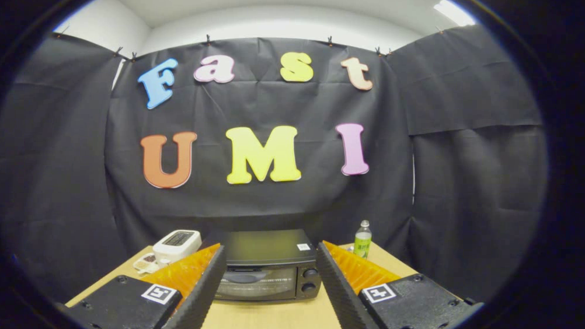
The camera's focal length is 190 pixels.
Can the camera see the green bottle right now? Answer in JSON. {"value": true}
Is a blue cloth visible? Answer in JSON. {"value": false}
